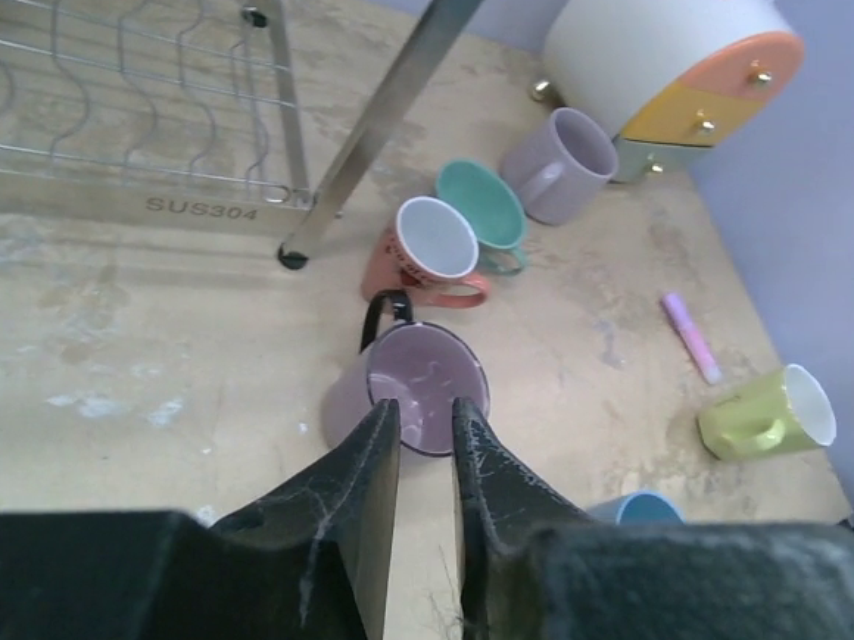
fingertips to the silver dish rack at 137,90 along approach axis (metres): 0.34
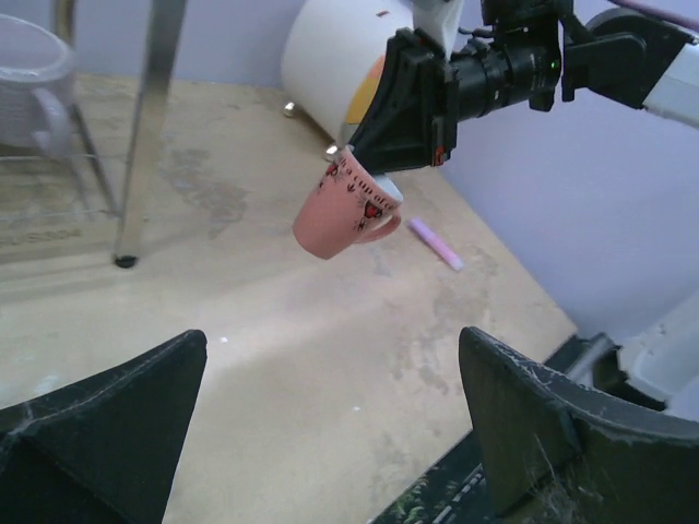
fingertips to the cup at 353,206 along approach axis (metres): 0.19
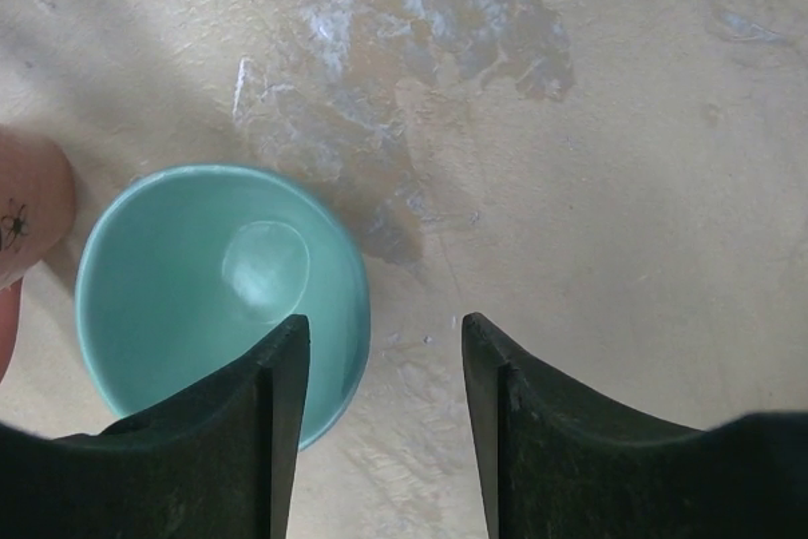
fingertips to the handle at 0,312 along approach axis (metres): 0.02
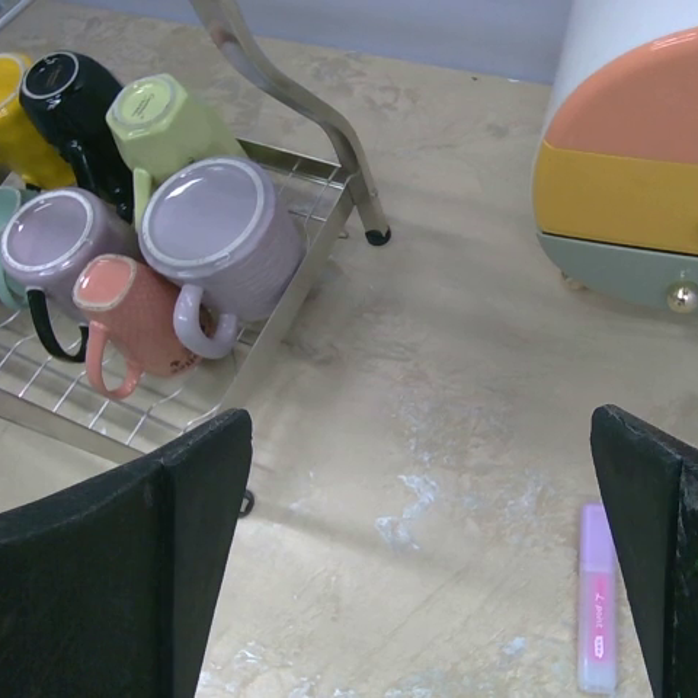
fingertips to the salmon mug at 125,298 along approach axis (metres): 0.18
